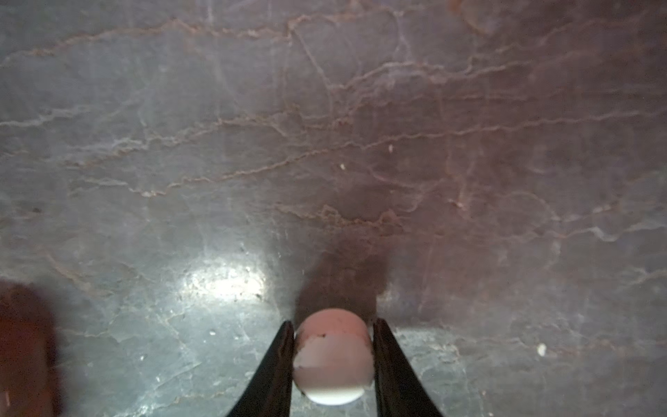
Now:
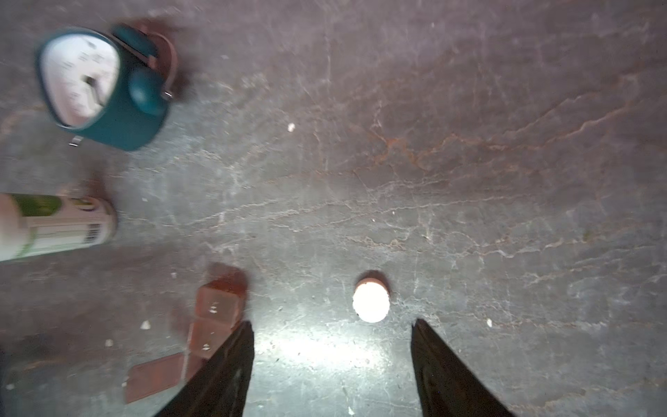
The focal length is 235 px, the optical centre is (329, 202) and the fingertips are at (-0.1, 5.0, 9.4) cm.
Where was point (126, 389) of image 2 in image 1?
out of view
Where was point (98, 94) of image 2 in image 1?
out of view
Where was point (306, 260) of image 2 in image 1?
[187, 261]
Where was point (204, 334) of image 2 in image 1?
out of view
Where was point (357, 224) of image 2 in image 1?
[304, 176]
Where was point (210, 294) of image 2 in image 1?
out of view
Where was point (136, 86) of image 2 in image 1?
out of view
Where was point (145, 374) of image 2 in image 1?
out of view
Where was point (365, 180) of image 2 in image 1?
[322, 56]
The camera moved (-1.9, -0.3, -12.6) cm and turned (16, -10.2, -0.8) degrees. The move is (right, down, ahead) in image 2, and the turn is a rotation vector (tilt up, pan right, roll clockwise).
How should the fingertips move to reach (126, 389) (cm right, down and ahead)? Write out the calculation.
Match in image 1: out of view, so can't triangulate
Estimated depth: about 18.3 cm
Right of the camera: about -15.8 cm
Down from the camera: about 13.7 cm
From the fingertips = (right, down, depth) - fingertips = (-15.8, 13.7, 18.3) - (-0.1, 5.0, 9.4) = (-15.7, 8.7, 8.9) cm
Between the fingers? no
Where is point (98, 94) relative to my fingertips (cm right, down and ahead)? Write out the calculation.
Match in image 1: out of view, so can't triangulate
Estimated depth: about 20.2 cm
Right of the camera: about -20.0 cm
Down from the camera: about -8.7 cm
From the fingertips = (right, down, depth) - fingertips = (-20.0, -8.7, 20.2) - (-0.1, 5.0, 9.4) = (-19.9, -13.7, 10.8) cm
Between the fingers? no
